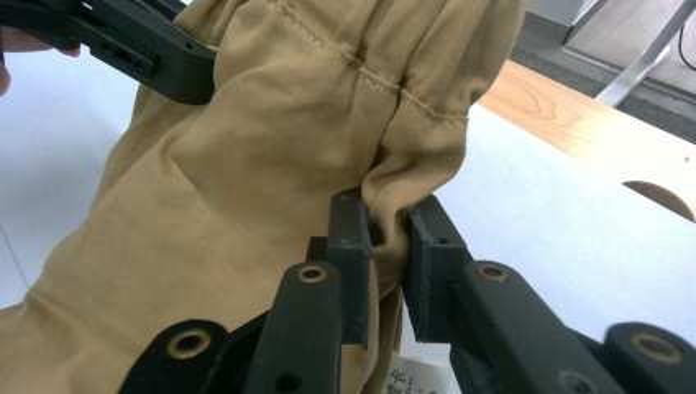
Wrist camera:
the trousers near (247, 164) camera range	10.3 centimetres
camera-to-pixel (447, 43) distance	8.3 centimetres
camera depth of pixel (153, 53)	11.6 centimetres
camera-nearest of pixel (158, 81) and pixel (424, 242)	pixel (424, 242)
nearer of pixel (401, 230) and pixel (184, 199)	pixel (401, 230)
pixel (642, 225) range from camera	21.1 centimetres
